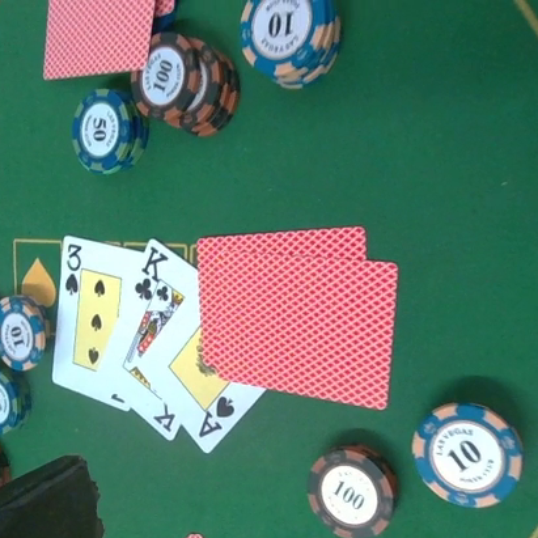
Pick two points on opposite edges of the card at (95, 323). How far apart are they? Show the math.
True span: about 8.7 cm
Edge pixels: (90, 395), (102, 243)
Apparent span = sqrt((102 - 90)^2 + (395 - 243)^2) = 152 px
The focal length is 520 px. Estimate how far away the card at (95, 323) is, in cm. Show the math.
Depth = focal length * true span / apparent span = 520 * 8.7 / 152 = 29.8 cm
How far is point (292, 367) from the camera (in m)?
0.24
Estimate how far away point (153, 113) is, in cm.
24.2
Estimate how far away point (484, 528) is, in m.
0.21
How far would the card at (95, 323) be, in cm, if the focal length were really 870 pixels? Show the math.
Depth = focal length * true span / apparent span = 870 * 8.7 / 152 = 49.8 cm
